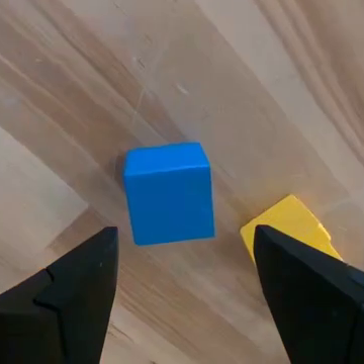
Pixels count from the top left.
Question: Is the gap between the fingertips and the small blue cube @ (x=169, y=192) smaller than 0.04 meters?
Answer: Yes.

